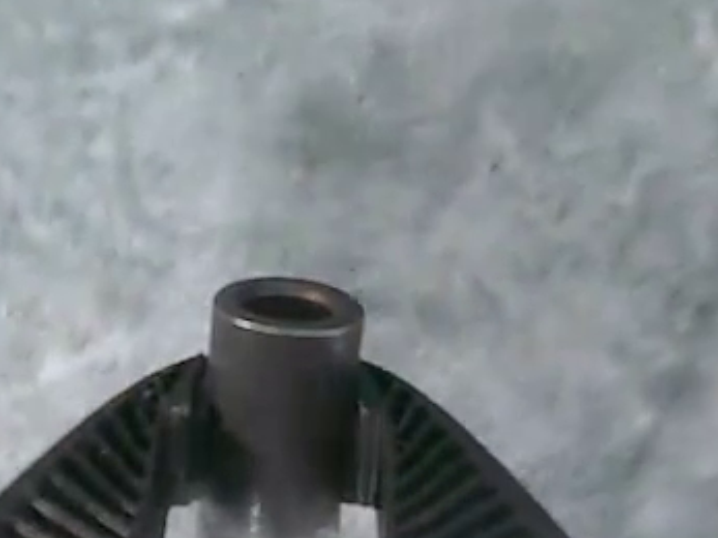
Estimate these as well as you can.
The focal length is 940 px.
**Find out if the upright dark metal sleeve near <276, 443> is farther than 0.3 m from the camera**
nope

